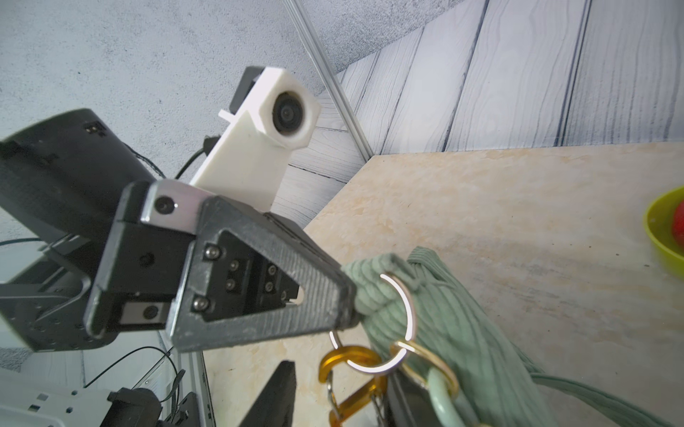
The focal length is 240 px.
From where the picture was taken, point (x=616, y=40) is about 31.5 cm away.
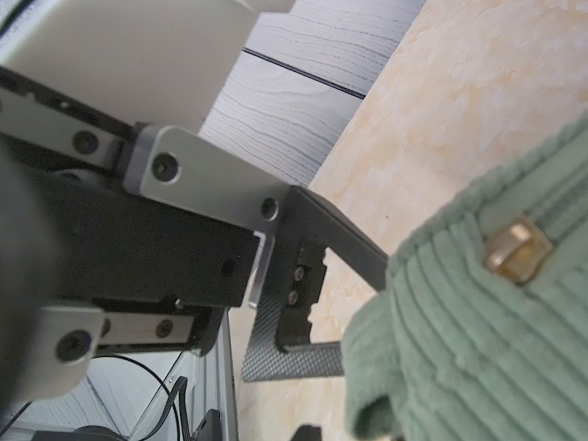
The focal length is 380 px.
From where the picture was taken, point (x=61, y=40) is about 10.0 cm away.
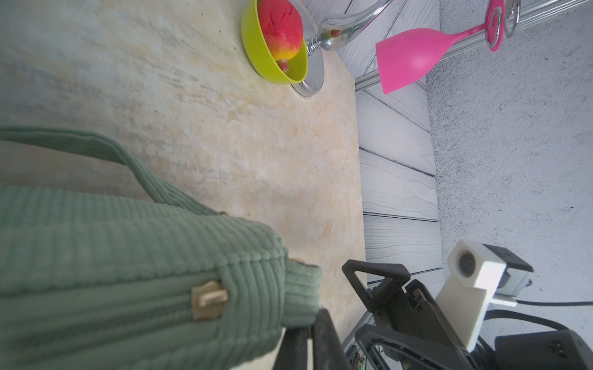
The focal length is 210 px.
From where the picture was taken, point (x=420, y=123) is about 63.4 cm away.
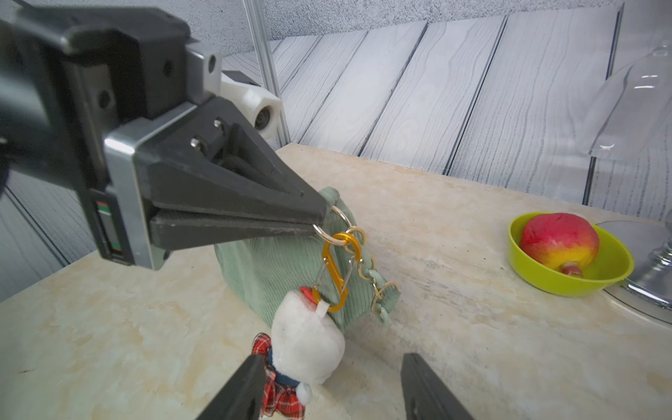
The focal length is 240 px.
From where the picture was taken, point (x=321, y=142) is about 66.8 cm away.
